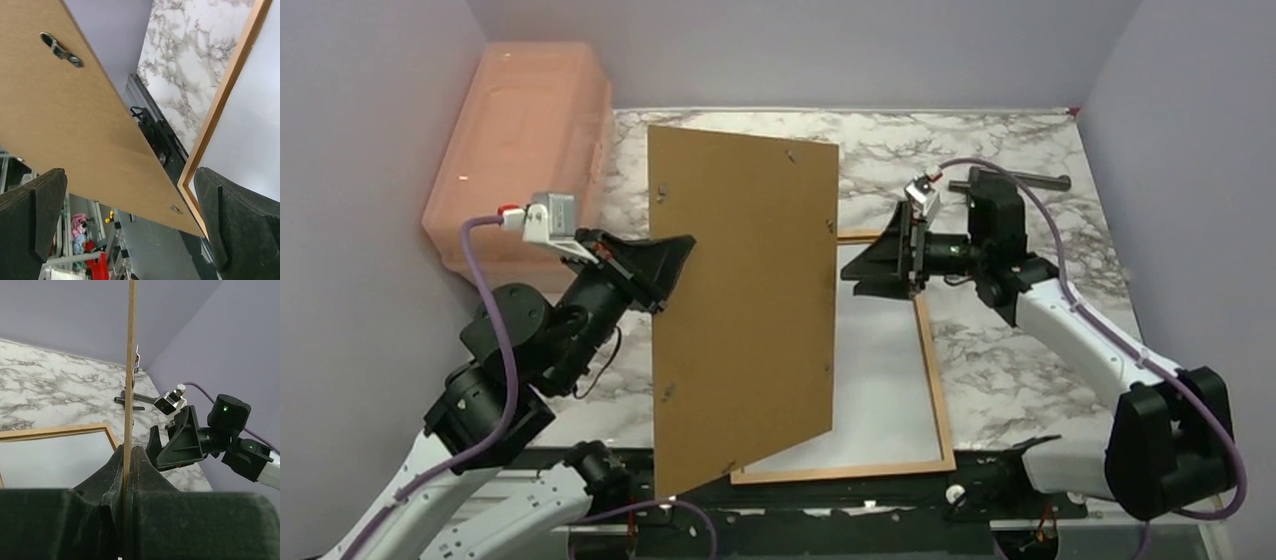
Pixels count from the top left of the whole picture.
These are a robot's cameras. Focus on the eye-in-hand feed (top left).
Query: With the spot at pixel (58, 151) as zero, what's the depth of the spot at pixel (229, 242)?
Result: -0.168 m
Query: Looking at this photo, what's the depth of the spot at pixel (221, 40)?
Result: 0.376 m
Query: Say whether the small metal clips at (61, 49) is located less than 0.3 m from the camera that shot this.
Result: yes
